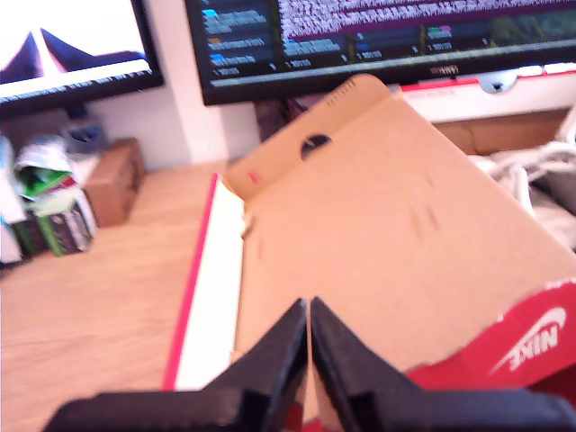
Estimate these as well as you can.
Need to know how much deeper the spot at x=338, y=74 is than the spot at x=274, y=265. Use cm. ~15.2 cm.
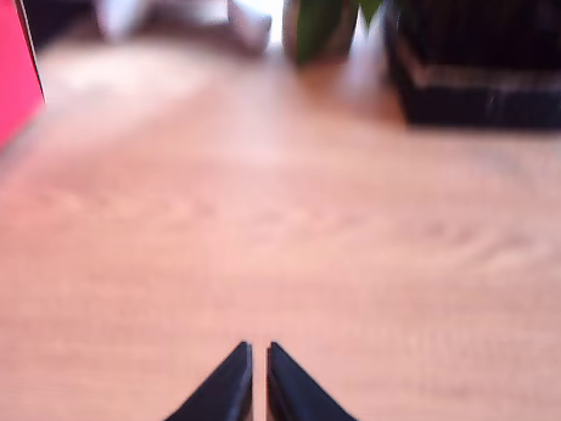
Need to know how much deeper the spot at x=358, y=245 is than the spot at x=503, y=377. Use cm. ~6.2 cm.
